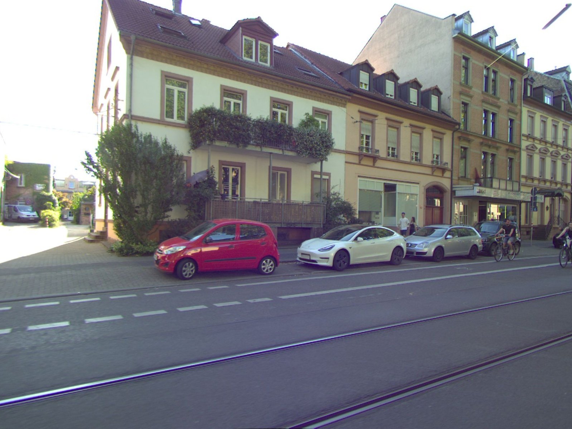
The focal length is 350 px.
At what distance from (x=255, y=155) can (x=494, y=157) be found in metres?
22.8

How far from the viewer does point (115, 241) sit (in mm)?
12815

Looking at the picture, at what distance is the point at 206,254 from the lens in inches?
370

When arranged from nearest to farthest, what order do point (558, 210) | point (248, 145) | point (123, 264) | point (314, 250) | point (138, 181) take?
point (123, 264)
point (314, 250)
point (138, 181)
point (248, 145)
point (558, 210)

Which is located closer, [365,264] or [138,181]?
[365,264]

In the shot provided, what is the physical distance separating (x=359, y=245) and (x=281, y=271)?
322 cm

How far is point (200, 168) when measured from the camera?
47.7 ft

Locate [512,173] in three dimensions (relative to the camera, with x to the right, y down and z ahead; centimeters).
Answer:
(1994, -349, 3157)

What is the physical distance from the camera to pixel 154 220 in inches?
555

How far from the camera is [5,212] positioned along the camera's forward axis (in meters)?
40.6

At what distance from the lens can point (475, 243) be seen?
16348 mm

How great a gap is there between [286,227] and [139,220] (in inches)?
304

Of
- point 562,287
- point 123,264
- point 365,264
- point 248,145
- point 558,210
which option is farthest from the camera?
point 558,210

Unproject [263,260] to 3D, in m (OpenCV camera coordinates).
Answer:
(-0.65, 1.29, 10.25)

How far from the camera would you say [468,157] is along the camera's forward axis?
90.8 ft

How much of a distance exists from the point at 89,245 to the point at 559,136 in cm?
4394

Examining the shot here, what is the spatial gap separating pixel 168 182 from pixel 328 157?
376 inches

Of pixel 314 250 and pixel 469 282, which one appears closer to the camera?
pixel 469 282

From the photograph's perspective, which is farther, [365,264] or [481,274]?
[365,264]

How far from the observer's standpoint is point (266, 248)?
1027 centimetres

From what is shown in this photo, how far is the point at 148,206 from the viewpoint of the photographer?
47.3 ft

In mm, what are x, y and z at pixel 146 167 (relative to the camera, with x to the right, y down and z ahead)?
(-4978, -1606, 12399)

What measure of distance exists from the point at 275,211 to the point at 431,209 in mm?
14471
